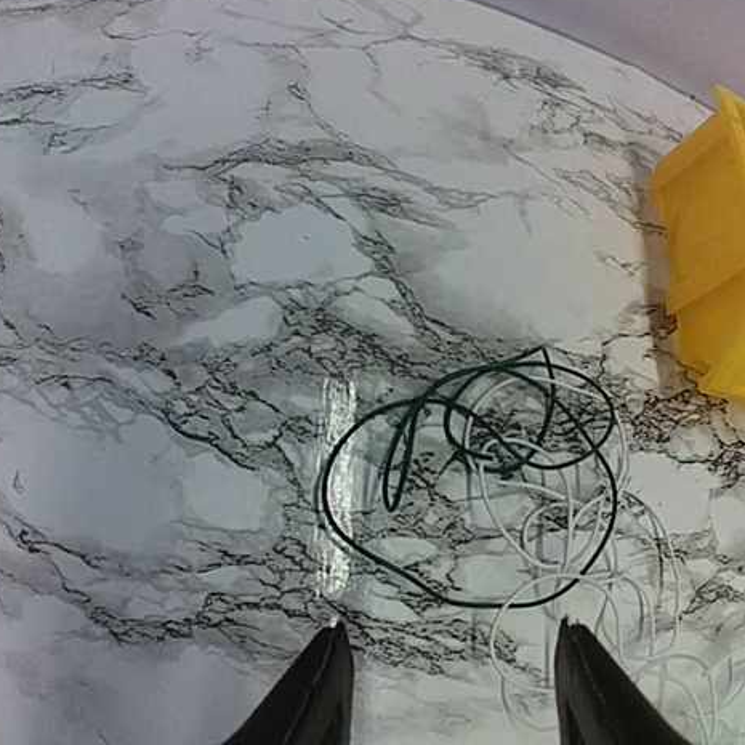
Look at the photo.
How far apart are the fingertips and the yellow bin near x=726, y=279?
I estimate 0.226 m.
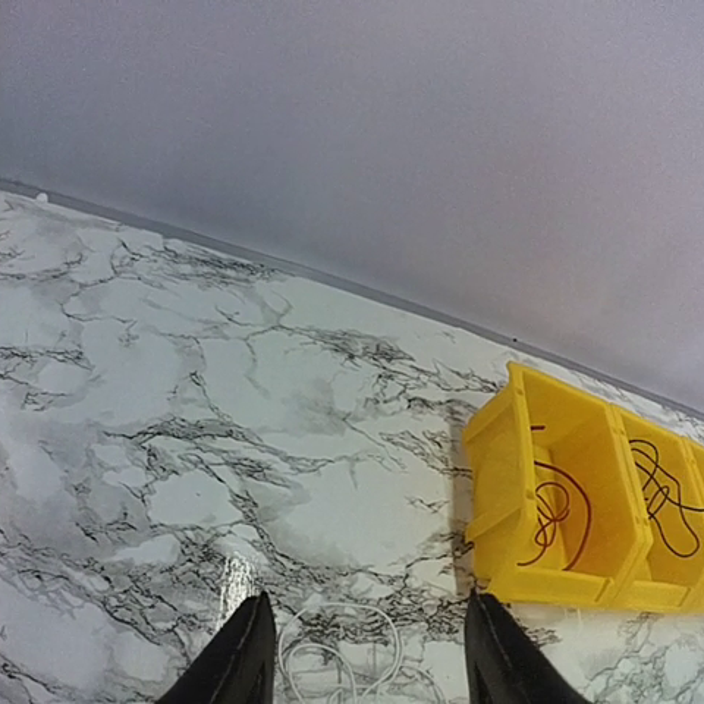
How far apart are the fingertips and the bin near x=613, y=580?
I estimate 0.314 m.
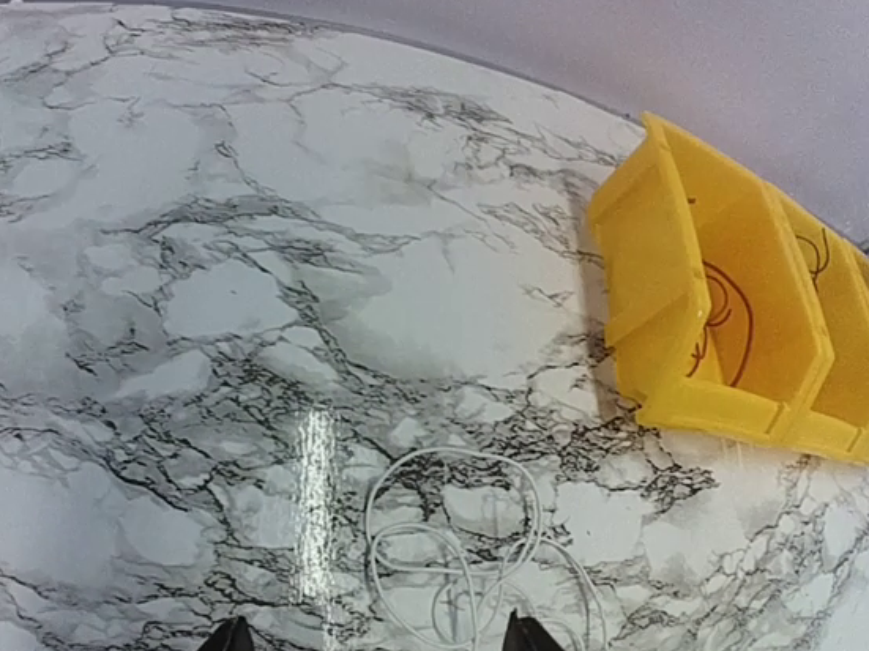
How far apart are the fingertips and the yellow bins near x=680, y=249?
I estimate 0.227 m.
